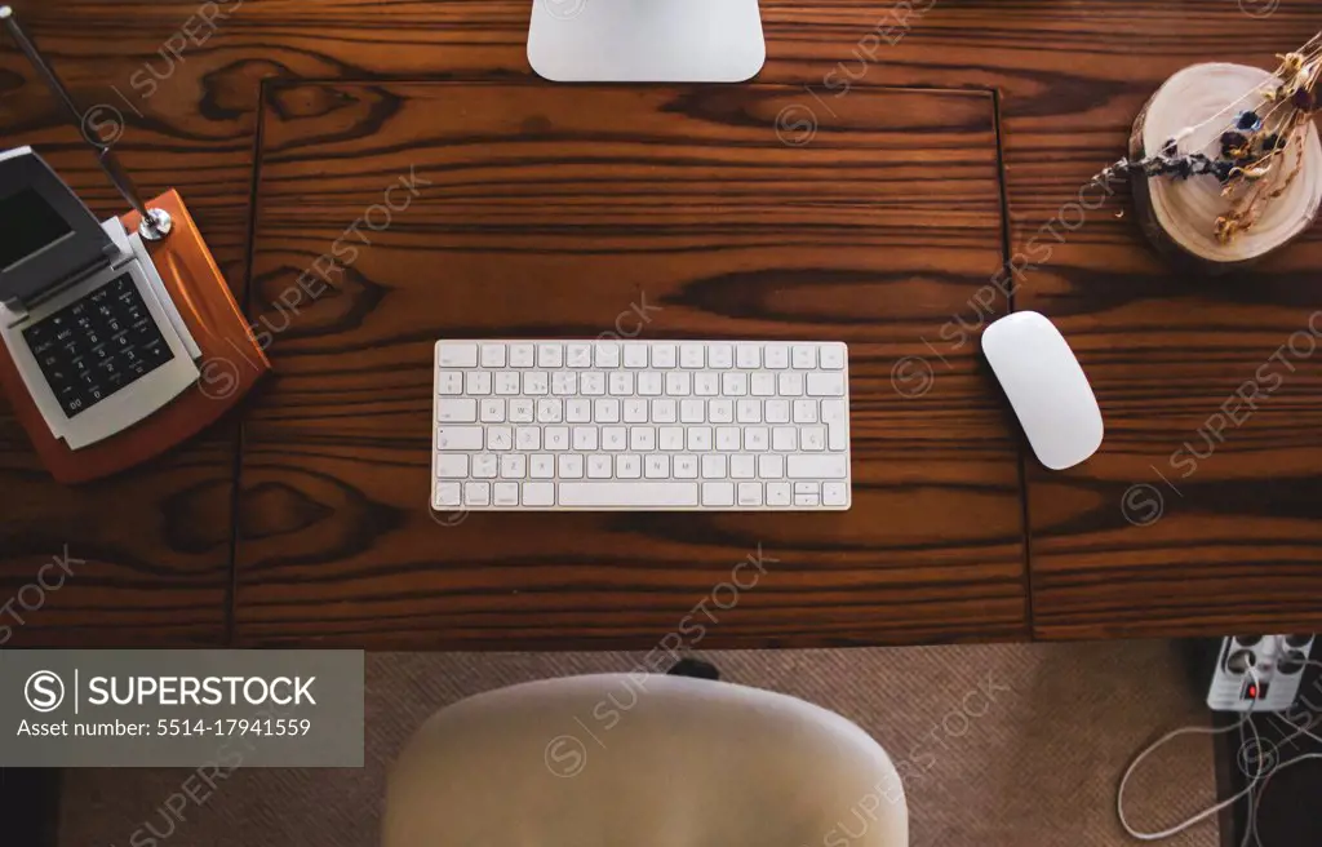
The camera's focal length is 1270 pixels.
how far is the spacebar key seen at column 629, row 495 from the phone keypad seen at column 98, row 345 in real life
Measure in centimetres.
35.9
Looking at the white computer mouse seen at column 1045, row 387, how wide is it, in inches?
2.1
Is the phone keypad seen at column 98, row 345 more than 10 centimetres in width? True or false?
false
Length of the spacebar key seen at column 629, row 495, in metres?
0.092
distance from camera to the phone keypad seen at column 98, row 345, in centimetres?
82.4
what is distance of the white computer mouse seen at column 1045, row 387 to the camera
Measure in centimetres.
85.2
